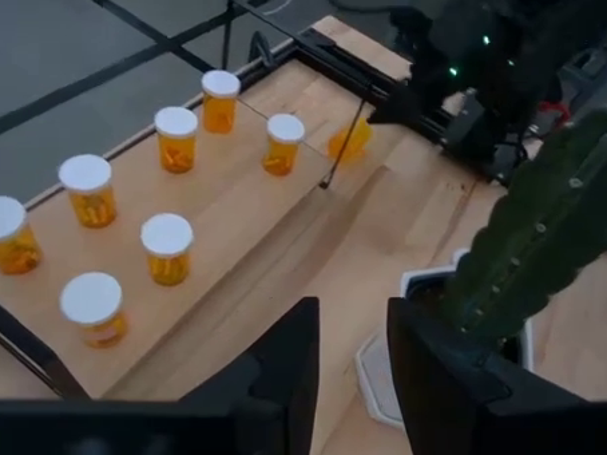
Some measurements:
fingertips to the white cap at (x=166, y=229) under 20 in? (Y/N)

Y

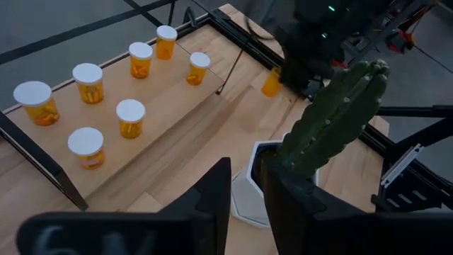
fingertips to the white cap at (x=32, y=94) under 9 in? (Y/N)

N

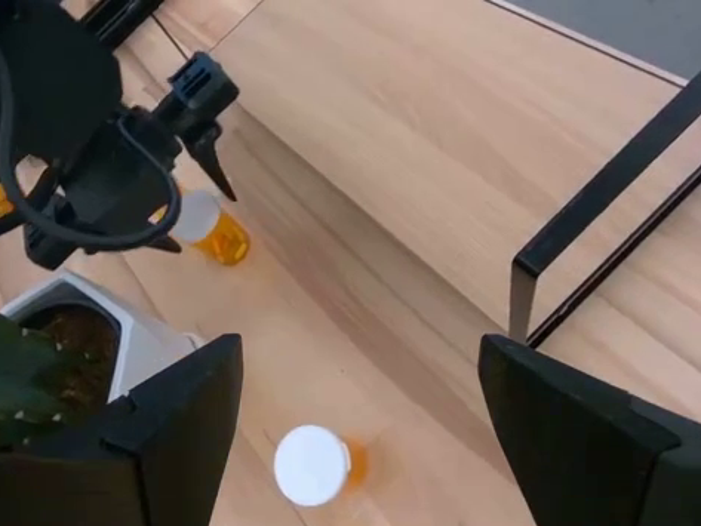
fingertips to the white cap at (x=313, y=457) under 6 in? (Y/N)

N

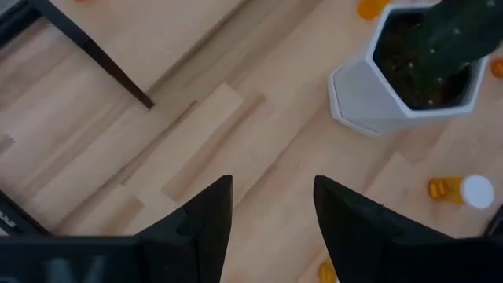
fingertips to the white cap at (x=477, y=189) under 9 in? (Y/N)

N

